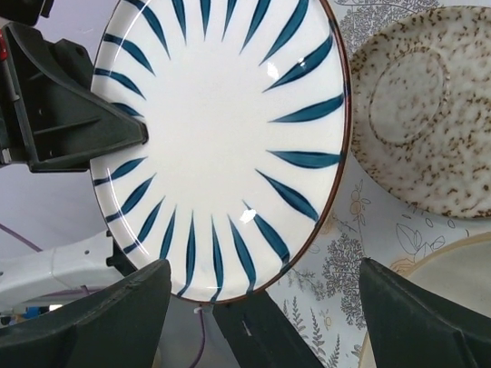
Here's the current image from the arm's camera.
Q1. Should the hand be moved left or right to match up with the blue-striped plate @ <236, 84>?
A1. Left.

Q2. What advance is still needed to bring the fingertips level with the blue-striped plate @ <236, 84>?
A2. 95 millimeters.

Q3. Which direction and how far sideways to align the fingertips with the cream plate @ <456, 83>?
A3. Right: 114 millimeters.

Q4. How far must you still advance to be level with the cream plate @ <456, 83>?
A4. 119 millimeters.

